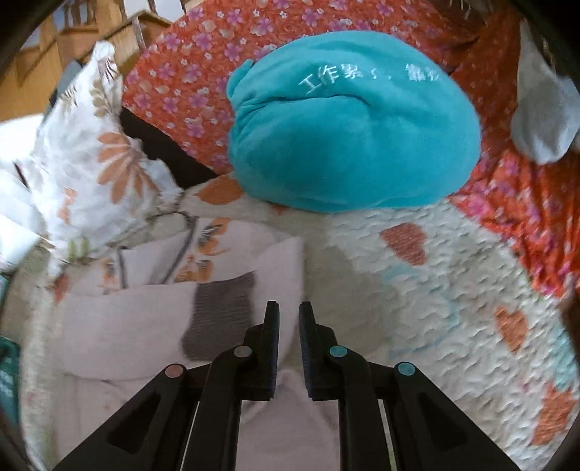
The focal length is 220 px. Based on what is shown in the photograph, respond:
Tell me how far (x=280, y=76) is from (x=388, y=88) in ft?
0.378

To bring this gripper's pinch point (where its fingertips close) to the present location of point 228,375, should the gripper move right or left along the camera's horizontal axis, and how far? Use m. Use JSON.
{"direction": "left", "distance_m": 0.020}

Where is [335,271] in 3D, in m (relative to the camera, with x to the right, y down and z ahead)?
(0.049, 0.024, 0.220)

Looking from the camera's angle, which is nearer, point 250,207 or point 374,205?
point 374,205

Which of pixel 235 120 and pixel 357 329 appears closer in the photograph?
pixel 357 329

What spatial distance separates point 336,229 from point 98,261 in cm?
42.6

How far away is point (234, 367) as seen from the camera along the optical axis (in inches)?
2.64

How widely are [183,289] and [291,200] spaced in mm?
162

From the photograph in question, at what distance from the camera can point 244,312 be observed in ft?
0.650

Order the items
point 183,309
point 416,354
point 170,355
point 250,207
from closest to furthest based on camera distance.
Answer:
1. point 416,354
2. point 170,355
3. point 183,309
4. point 250,207

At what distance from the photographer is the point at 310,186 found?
8.96 inches

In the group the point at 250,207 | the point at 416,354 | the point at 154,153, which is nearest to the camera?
the point at 416,354

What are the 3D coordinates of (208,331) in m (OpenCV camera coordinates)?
(-0.074, 0.079, 0.191)

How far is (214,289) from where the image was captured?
0.221 m

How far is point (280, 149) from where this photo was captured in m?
0.213

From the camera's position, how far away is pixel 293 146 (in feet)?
0.684

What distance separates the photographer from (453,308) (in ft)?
0.546

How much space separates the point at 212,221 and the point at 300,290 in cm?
16.7

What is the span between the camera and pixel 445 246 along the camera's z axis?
208mm

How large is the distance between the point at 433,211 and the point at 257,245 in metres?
0.229

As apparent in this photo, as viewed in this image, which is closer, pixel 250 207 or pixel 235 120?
pixel 235 120

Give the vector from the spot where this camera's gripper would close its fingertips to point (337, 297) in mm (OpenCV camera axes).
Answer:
(47, 11, 74)

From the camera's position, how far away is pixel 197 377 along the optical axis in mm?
67

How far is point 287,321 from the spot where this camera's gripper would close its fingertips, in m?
0.064

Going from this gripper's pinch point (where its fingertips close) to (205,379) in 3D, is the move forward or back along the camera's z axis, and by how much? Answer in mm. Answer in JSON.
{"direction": "back", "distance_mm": 63}

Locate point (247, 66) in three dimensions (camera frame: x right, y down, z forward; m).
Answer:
(-0.061, -0.274, 0.247)

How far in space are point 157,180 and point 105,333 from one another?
0.280 m
